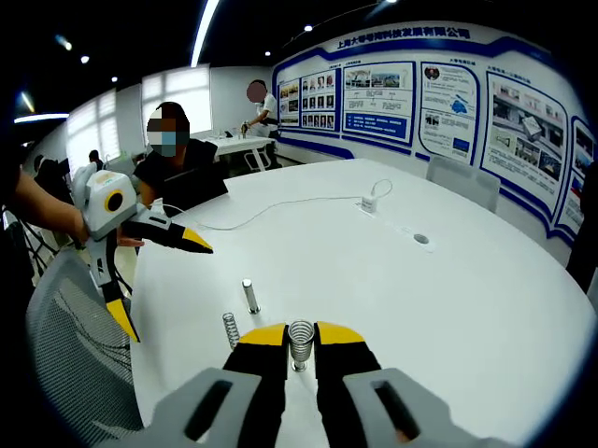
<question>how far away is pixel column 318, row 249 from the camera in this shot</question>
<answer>37.4 centimeters</answer>
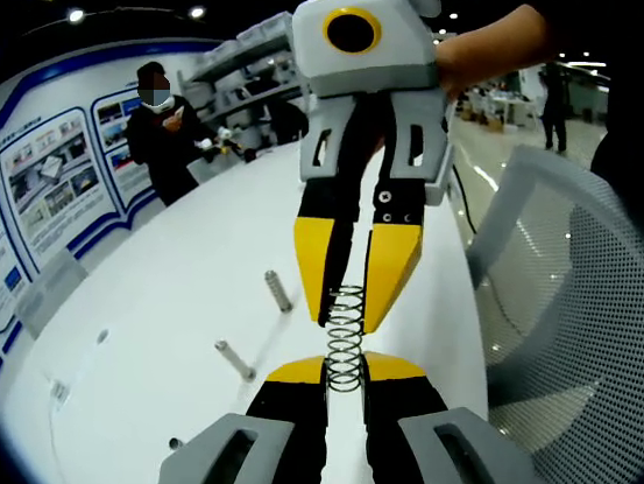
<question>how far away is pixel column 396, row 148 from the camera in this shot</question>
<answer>10.9 centimeters</answer>
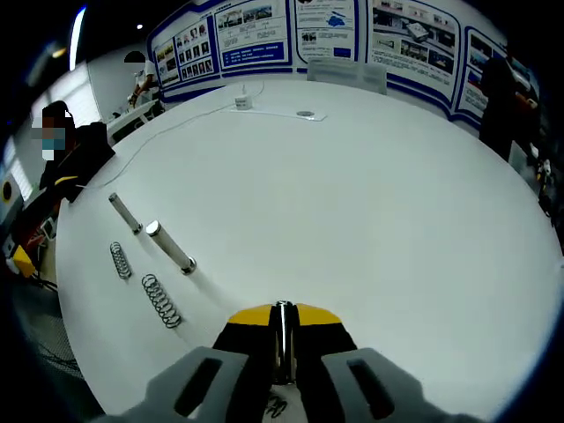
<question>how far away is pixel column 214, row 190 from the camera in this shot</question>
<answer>20.8 centimeters</answer>
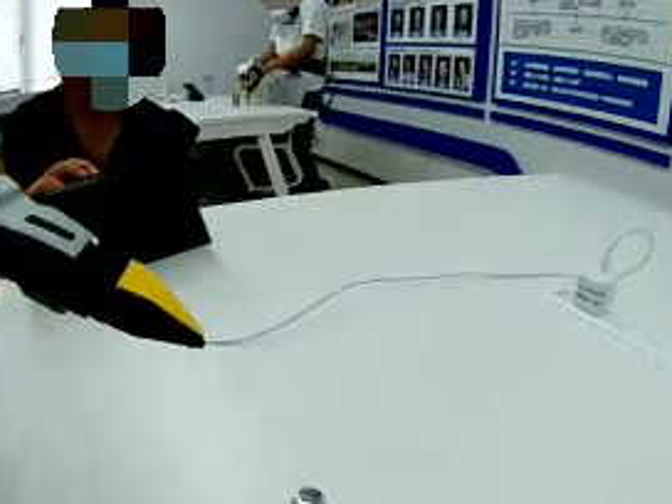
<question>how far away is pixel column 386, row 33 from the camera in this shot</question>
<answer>369.4 centimeters</answer>
